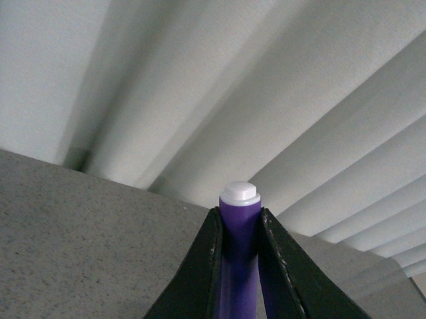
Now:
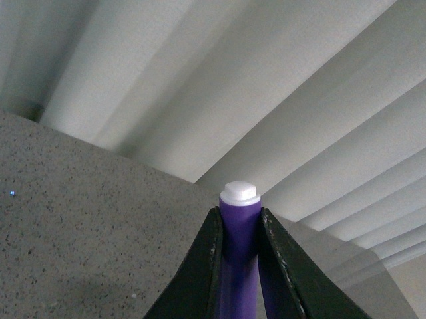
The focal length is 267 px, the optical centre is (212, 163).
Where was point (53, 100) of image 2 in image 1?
[103, 156]
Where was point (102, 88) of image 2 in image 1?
[140, 149]
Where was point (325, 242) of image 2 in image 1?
[341, 254]
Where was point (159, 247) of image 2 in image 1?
hidden
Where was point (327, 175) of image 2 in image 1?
[337, 197]
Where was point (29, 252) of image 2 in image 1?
[97, 282]
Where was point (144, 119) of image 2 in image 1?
[172, 163]
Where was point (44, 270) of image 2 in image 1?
[108, 294]
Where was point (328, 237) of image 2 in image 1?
[344, 249]
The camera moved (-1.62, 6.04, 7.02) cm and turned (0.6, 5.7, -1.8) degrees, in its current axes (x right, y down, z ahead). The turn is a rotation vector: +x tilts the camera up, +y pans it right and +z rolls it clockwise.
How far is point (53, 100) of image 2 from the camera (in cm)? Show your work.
Same point in image 1: (103, 156)
Lens distortion: small
Corrected for the turn = (103, 156) rotated by (-0.6, -5.7, 1.8) degrees = (71, 155)
Disparity in y = 155 - 100 = 55 px
Pixels from centre = 155 - 163 = -8 px
Depth = (focal length * move down - pixels from centre * move ahead) / disparity = (267 * 6.04 - (-8) * 7.02) / 55 = (1612.68 - (-56.16)) / 55 = 1668.84 / 55 = 30.3 cm
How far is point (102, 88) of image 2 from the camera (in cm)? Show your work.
Same point in image 1: (140, 149)
Lens distortion: small
Corrected for the turn = (140, 149) rotated by (-0.6, -5.7, 1.8) degrees = (111, 149)
Disparity in y = 149 - 88 = 61 px
Pixels from centre = 149 - 163 = -14 px
Depth = (focal length * move down - pixels from centre * move ahead) / disparity = (267 * 6.04 - (-14) * 7.02) / 61 = (1612.68 - (-98.28)) / 61 = 1710.96 / 61 = 28.0 cm
